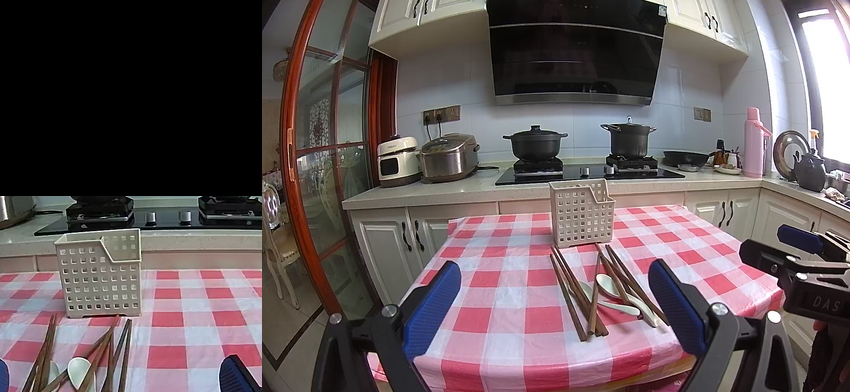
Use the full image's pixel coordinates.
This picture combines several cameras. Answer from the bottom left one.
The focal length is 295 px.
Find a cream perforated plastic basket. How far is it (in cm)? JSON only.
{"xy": [98, 273], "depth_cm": 51.5}
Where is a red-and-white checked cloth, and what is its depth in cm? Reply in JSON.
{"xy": [207, 374], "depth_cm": 36.8}
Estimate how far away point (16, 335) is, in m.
0.503
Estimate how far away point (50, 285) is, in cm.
73.6
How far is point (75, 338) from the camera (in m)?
0.488
